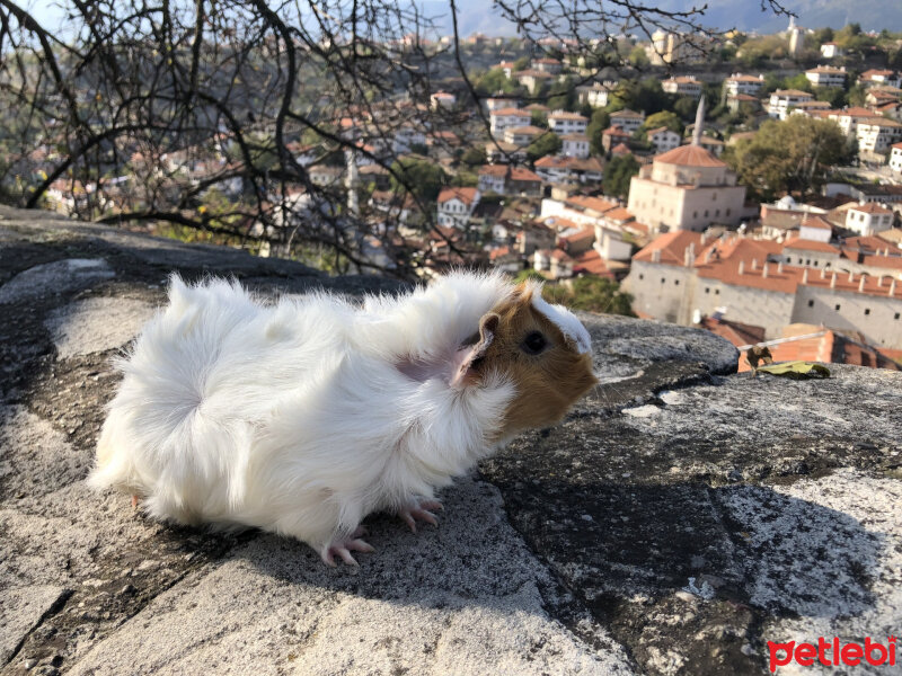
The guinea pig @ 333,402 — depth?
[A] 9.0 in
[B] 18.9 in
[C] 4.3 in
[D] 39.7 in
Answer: [B]
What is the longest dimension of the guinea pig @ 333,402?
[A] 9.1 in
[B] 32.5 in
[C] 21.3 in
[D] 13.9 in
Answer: [A]
